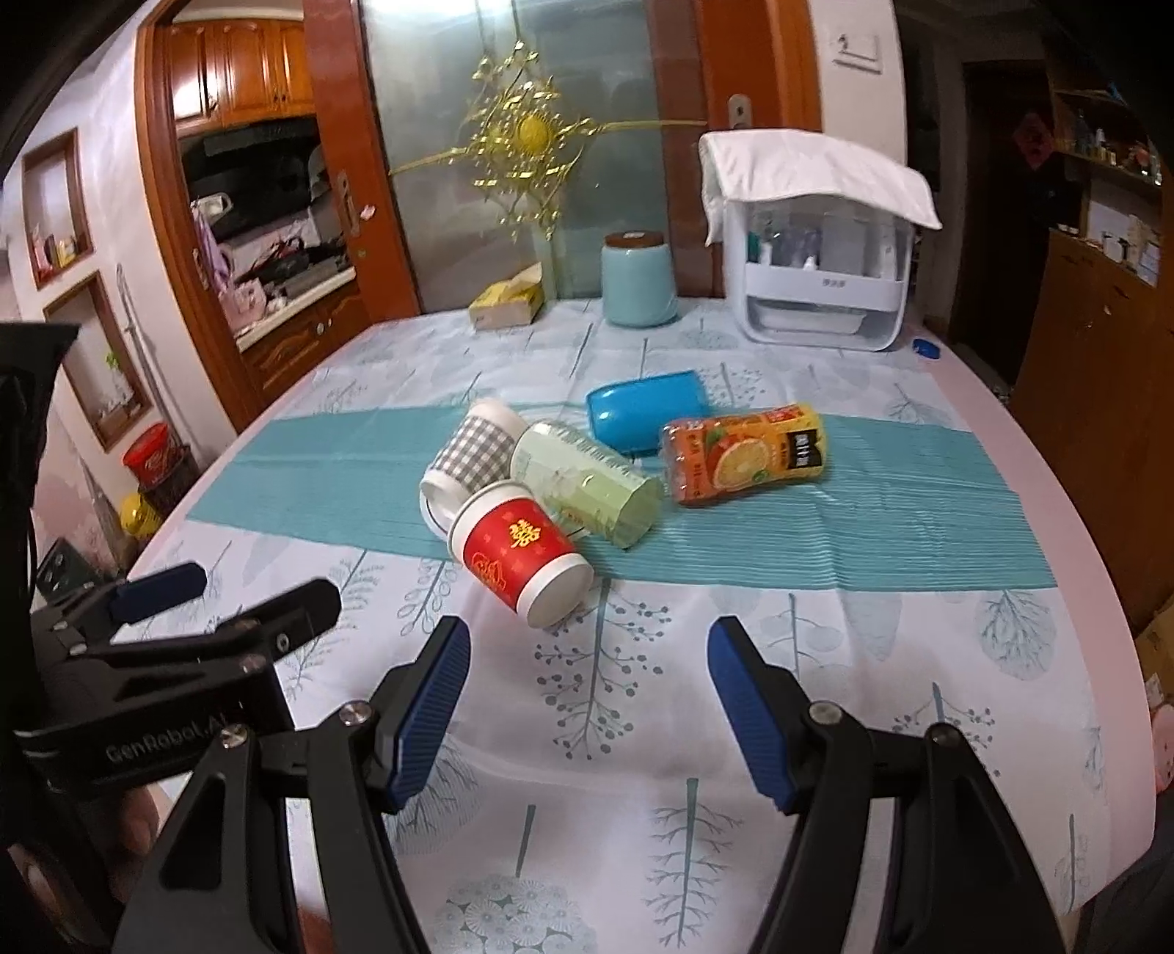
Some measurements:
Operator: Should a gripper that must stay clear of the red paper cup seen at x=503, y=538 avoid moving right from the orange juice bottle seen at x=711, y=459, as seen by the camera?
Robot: No
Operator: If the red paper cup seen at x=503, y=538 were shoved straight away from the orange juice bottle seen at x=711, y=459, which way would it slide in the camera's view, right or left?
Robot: Left
